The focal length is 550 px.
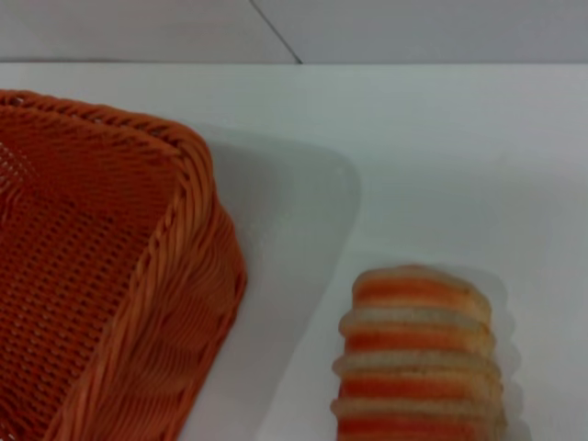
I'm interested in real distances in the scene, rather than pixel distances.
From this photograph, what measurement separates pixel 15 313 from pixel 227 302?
0.679 ft

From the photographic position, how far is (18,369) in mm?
437

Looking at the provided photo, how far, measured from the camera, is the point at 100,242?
0.457 meters

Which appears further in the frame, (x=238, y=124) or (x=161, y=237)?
(x=238, y=124)

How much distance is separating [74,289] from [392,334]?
277 mm

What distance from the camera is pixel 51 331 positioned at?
0.440 metres

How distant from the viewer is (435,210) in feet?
1.183

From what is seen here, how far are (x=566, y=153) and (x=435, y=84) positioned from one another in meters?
0.102

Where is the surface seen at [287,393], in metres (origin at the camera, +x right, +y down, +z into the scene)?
(-0.008, 0.111, 0.359)

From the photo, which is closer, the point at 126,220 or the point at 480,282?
the point at 480,282

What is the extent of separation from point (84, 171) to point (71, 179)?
32 mm

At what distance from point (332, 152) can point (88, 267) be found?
21.7 cm

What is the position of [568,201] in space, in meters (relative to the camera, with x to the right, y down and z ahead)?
(0.156, -0.012, 0.327)

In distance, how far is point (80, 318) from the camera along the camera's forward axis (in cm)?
43.5

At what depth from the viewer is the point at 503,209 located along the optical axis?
13.45 inches

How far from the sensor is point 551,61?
36.1 centimetres

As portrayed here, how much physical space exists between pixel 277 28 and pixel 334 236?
0.158 m

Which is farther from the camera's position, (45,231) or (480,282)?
(45,231)

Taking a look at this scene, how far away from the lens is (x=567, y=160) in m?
0.336

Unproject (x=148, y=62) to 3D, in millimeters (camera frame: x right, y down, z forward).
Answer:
(-141, -148, 522)

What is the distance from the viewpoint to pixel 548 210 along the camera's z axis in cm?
33.0
